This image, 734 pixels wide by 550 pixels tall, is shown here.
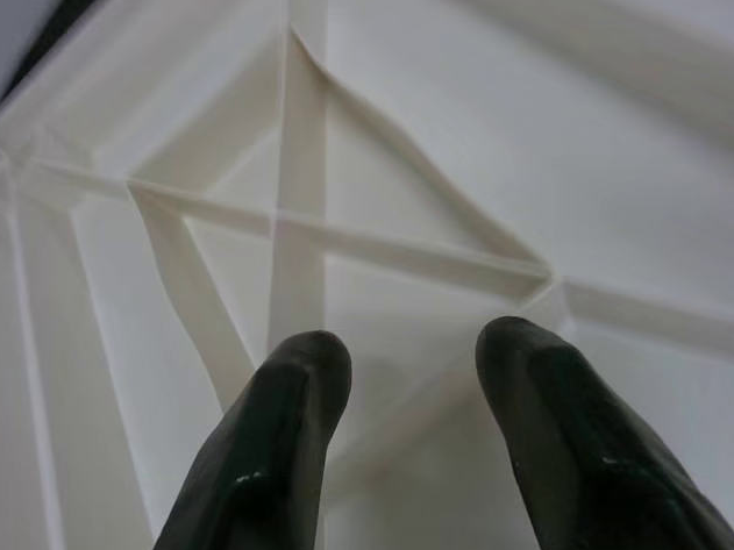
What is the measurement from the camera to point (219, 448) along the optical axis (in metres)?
0.065

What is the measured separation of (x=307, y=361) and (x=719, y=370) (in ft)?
0.281

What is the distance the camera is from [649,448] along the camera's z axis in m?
0.062

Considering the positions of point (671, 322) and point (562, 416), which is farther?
point (671, 322)

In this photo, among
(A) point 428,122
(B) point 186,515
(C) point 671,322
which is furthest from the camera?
(A) point 428,122

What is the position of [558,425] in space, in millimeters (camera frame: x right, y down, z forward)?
(27, 21, 66)

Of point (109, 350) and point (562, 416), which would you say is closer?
point (562, 416)

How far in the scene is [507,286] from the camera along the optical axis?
0.119 meters

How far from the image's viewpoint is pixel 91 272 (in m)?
0.192

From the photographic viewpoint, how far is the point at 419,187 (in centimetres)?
13.9

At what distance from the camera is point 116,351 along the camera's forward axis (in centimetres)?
17.3

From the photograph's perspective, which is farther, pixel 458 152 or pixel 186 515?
pixel 458 152

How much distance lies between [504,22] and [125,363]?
16.8 cm

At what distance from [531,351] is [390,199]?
2.94 inches

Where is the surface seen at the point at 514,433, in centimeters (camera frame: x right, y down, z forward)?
(2.6, 2.7, 8.2)

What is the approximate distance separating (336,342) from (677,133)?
0.313ft

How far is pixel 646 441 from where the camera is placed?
62 millimetres

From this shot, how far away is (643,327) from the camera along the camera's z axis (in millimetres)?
105

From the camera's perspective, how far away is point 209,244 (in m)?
0.168

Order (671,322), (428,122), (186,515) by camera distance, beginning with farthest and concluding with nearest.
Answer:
(428,122)
(671,322)
(186,515)

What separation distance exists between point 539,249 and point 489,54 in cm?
6.5

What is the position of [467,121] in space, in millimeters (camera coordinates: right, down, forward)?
(29, -44, 137)

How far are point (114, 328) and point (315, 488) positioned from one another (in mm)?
134
